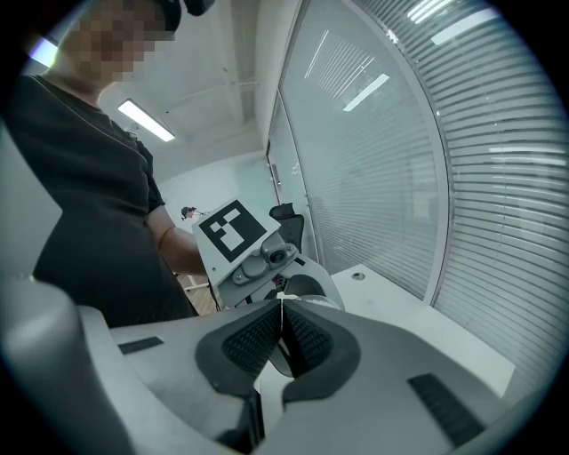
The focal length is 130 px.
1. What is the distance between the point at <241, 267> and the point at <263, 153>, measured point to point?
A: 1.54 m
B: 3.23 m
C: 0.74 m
B
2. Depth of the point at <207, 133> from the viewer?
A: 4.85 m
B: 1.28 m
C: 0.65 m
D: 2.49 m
D
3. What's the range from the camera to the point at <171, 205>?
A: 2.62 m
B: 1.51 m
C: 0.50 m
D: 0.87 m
A
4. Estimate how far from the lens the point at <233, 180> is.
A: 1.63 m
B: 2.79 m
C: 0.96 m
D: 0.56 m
B
